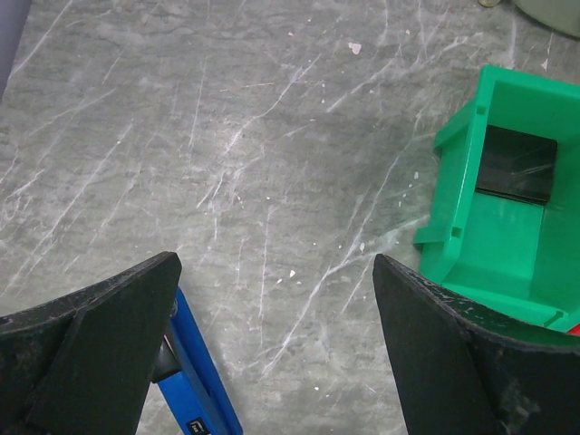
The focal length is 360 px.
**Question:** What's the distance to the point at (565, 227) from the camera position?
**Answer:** 28.6 centimeters

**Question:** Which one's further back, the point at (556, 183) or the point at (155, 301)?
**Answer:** The point at (556, 183)

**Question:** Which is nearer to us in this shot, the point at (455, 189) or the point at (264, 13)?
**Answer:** The point at (455, 189)

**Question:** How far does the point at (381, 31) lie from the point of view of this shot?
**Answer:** 34.0 centimeters

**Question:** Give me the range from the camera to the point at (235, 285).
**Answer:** 31.9 centimeters

